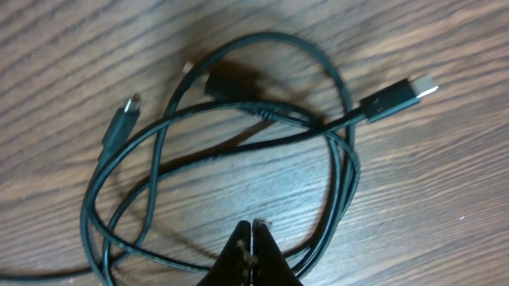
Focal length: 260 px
To reach the black USB plug @ <398, 96>, the hand has to go right.
For the fingers to point right at the black USB plug @ <398, 96>, the wrist-cam view says move up.
In the pointing direction, the distance still to close between the jaws and the black USB plug @ <398, 96> is 37 mm.
